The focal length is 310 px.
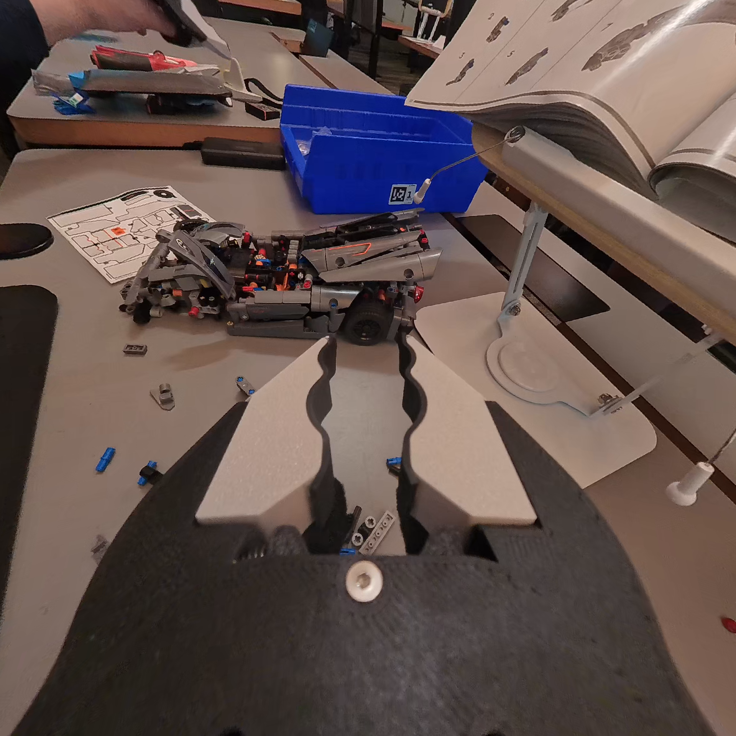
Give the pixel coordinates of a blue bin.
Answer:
(378,159)

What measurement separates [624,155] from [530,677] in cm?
23.4

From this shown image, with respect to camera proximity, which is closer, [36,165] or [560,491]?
[560,491]

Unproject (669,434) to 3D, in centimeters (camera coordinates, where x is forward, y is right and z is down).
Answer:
(30.1, 29.4, 6.5)

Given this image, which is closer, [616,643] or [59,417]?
[616,643]

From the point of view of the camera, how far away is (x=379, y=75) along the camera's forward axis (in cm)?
383.7

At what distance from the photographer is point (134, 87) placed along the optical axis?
1.549ft

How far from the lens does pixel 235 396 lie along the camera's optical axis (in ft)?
0.852

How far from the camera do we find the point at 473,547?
0.214 feet

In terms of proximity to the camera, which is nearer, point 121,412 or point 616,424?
point 121,412

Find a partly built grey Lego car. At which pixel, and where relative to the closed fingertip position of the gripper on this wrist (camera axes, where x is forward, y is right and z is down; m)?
[278,275], offset (0.154, -0.089, -0.077)

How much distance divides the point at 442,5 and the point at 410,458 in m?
3.337

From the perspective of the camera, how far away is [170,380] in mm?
260

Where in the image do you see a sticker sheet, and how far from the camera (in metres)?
(119,231), 0.365 metres

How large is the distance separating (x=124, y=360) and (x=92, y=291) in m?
0.104

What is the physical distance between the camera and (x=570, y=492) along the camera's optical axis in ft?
0.223

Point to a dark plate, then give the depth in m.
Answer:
(134,349), 0.269 m

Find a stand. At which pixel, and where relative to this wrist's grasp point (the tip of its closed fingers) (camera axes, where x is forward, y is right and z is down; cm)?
[529,358], offset (17.2, 17.0, 0.5)

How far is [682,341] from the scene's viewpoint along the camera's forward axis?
39.4 centimetres

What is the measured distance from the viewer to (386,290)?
29.0cm

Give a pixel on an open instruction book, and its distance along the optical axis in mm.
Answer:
[597, 79], 170 mm

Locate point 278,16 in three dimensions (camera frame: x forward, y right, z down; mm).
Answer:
(1320, -381, -1502)

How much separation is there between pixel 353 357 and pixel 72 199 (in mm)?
423
